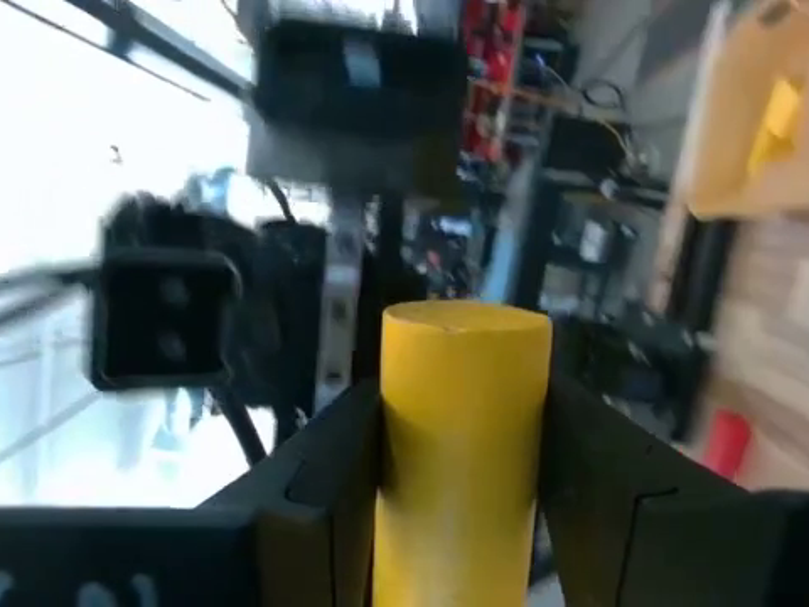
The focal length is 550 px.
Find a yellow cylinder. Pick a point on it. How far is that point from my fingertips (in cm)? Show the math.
Where the fingertips would meet: pixel (445, 401), depth ≈ 10.9 cm
Yellow cylinder: pixel (466, 348), depth ≈ 8.5 cm
Ahead = object depth - fingertip depth = 8.5 - 10.9 = -2.4 cm
Right of the fingertips ≈ 0.1 cm
Down from the fingertips ≈ -1.2 cm
Straight-line distance = √(ahead² + right² + down²) = √((-2.4)² + 0.1² + (-1.2)²) = 2.7 cm
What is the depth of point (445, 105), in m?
0.150
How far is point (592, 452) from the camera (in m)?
0.072
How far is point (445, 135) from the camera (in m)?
0.150
